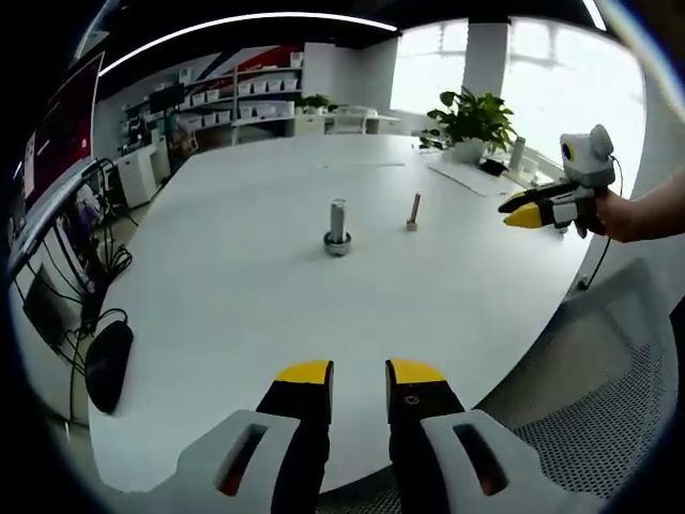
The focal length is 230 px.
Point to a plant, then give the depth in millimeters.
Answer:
(477,116), 724 millimeters

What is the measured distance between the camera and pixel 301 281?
250 millimetres

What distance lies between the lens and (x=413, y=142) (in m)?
1.064

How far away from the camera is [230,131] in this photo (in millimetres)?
3641

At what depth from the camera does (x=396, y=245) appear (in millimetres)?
316

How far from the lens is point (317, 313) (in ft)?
0.714

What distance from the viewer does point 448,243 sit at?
0.333 meters

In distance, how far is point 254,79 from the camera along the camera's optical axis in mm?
3243

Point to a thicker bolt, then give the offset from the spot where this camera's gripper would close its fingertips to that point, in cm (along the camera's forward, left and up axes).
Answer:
[337,227], offset (14.5, 1.9, 9.0)

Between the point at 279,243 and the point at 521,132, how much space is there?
109.18 inches

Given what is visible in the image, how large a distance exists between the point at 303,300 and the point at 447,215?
321 millimetres

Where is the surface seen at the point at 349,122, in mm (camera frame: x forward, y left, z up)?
(2666, 89, 1862)

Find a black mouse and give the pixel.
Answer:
[107, 366]

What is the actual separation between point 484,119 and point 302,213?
89.7 centimetres

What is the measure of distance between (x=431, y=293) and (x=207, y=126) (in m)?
5.277

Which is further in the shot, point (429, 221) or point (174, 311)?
point (429, 221)

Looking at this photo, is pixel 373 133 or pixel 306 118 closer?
pixel 306 118

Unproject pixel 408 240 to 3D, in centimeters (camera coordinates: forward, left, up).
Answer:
(33.0, -7.8, 3.0)

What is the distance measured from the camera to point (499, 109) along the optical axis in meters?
0.677

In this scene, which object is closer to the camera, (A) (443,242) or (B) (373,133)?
(A) (443,242)
